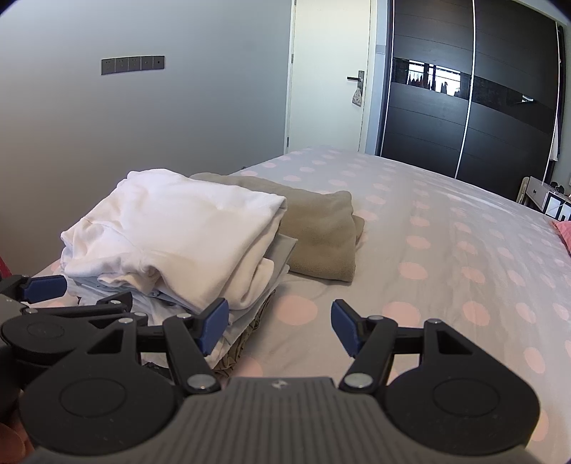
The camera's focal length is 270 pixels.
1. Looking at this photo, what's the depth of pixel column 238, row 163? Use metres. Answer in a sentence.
From the viewpoint of this photo, pixel column 238, row 163 is 2.24 meters away.
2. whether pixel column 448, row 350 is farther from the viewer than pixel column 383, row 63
no
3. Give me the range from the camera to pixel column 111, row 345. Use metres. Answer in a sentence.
Measured from the camera, pixel column 111, row 345 is 0.07 meters away.
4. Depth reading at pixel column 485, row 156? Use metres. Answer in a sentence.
The scene depth at pixel column 485, row 156 is 1.76 meters.
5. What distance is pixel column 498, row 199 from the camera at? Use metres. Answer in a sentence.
Pixel column 498, row 199 lies at roughly 1.16 meters from the camera.
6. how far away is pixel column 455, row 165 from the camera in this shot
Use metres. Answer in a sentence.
The camera is separated from pixel column 455, row 165 by 1.95 meters.
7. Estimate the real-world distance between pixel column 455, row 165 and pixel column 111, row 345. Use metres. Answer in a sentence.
The Euclidean distance from pixel column 455, row 165 to pixel column 111, row 345 measures 2.58 meters.
